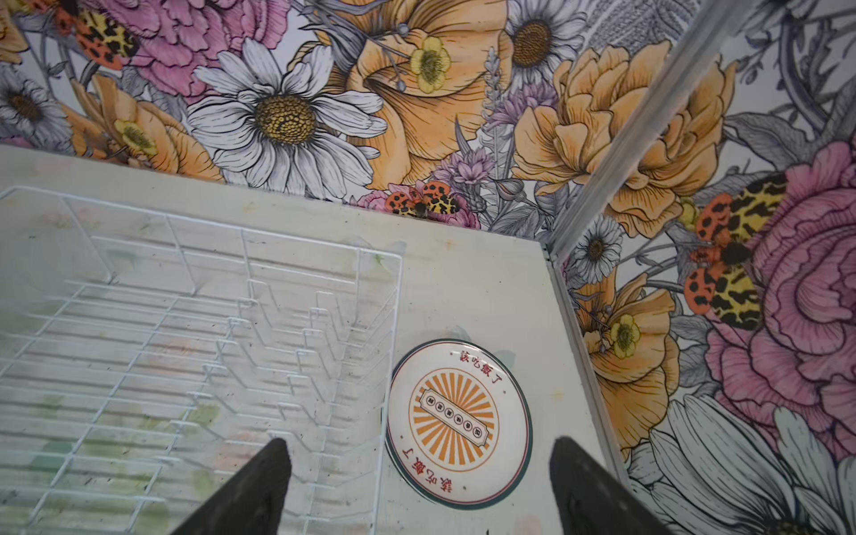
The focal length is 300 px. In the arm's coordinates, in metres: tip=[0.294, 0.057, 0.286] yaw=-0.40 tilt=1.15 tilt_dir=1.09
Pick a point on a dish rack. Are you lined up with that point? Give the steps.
Dish rack: at (191, 339)
Spot straight below the gripper: (368, 513)
Offset right in the picture ≈ -0.243 m
Offset up in the picture ≈ 0.171 m
Picture right, in the arm's axes = (cos(yaw), sin(yaw)) = (cos(-0.40), sin(-0.40)) = (0.921, -0.389)
Picture up, in the arm's axes = (-sin(yaw), cos(yaw)) = (0.389, 0.921)
Move = offset right × picture right + offset up × picture up = -0.243 × (0.921, -0.389) + 0.171 × (0.389, 0.921) = (-0.157, 0.252) m
Goal = tip + move = (0.294, 0.057) + (-0.157, 0.252) = (0.137, 0.309) m
Distance to move = √((-0.157)² + 0.252²) = 0.297 m
Lined up (within 0.02 m)? 0.297 ≥ 0.02, so no
